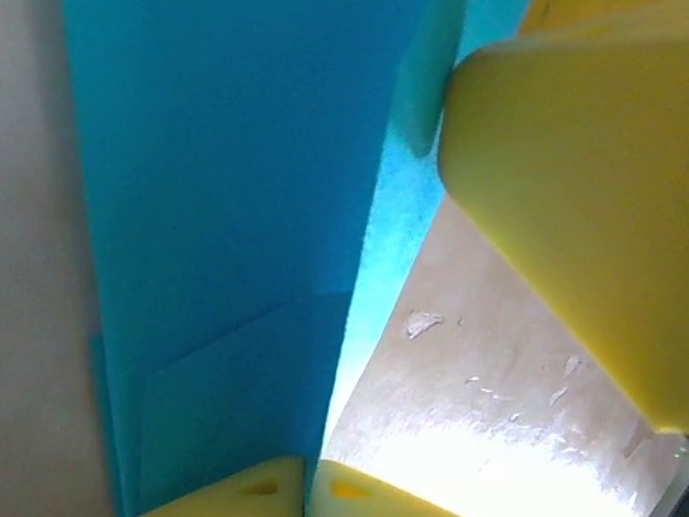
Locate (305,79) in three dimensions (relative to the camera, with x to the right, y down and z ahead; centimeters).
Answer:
(-0.5, -2.1, 6.9)

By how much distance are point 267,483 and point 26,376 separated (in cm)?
3.4

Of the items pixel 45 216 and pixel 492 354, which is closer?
pixel 45 216

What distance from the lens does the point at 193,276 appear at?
74 mm

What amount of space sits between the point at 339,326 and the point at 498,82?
0.04 metres

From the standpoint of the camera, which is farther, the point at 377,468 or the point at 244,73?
the point at 377,468

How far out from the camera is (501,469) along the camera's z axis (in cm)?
16.6

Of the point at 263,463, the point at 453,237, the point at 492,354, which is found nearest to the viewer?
the point at 263,463

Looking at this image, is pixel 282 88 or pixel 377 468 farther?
pixel 377 468

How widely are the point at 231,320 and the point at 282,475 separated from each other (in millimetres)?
24

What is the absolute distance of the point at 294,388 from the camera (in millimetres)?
83

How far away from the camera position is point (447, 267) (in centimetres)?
12.4

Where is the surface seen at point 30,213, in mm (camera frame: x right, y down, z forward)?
(-35, -5, 64)

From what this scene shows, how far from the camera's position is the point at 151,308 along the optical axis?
2.88 inches

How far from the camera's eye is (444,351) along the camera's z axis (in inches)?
5.13

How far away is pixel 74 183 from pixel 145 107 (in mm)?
12

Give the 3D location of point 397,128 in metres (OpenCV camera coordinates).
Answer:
(0.007, -0.016, 0.076)

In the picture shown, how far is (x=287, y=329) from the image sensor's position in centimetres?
8.0

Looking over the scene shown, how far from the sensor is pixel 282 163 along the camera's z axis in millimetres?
72

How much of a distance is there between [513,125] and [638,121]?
0.01 meters

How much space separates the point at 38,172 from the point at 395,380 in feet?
0.26

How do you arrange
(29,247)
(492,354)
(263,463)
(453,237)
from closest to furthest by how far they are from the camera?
(29,247) < (263,463) < (453,237) < (492,354)

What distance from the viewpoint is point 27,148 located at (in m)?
0.06
